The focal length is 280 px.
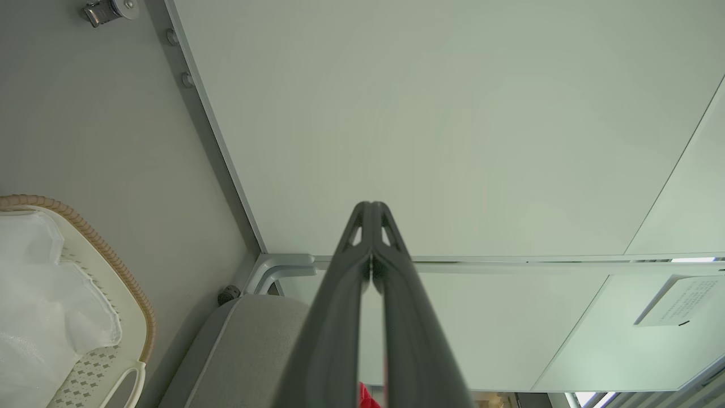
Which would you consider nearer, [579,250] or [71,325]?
[71,325]

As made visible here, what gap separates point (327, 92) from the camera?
1.994 feet

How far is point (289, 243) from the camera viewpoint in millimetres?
875

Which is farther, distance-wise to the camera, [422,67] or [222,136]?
[222,136]

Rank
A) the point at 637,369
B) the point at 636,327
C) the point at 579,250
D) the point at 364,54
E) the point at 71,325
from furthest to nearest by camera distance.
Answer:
the point at 637,369 > the point at 636,327 > the point at 579,250 > the point at 364,54 > the point at 71,325

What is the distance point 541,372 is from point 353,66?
1.444 metres

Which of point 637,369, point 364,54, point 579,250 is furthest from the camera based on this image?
point 637,369

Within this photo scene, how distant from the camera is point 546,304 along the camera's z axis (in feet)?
3.023

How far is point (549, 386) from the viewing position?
1232 millimetres

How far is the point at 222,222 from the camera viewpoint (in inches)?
31.40

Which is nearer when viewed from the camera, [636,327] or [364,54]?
[364,54]

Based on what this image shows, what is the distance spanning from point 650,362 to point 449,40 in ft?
5.045

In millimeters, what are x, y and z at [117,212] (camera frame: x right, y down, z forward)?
(-449, 31, 489)

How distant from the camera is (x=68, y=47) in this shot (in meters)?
0.405

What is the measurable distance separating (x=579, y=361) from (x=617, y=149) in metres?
0.986

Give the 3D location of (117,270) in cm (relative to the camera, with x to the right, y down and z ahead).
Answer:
(-32.1, 9.8, 34.8)

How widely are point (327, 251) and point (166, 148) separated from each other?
0.512 meters

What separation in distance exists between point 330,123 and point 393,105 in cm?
15.1

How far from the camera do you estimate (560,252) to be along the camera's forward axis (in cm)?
81.5

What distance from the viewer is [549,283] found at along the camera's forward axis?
867mm

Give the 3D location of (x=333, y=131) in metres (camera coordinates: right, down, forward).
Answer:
(-0.068, -0.152, 0.659)

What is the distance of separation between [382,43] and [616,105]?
50.9cm

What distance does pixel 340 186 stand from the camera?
74.5 centimetres
